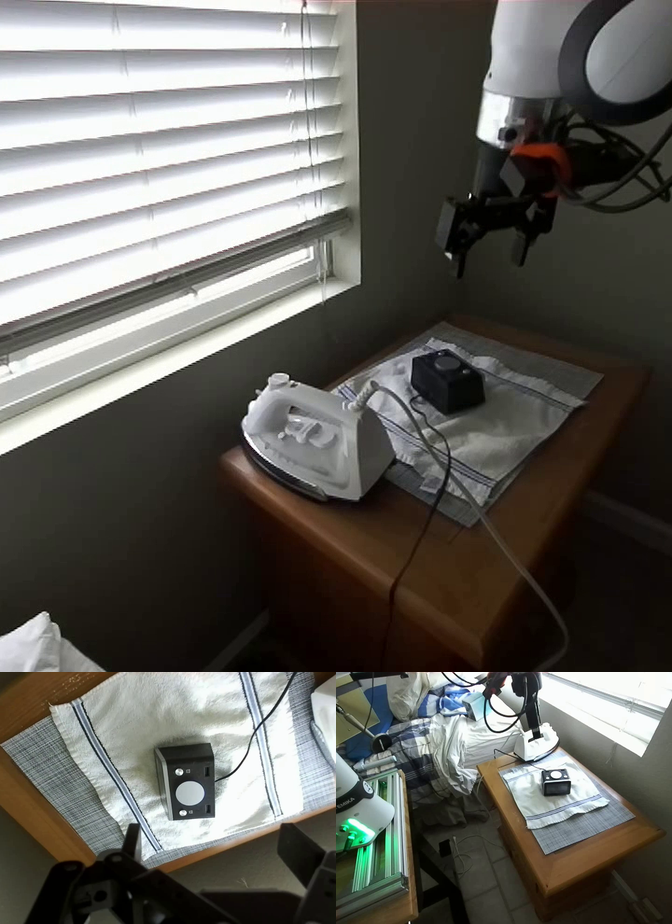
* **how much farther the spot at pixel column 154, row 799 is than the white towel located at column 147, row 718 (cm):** 7
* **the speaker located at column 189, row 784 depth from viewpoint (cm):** 35
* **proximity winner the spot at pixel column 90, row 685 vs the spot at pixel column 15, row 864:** spot at pixel column 90, row 685
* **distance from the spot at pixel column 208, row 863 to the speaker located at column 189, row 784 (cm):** 25
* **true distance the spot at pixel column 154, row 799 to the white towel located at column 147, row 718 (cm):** 14
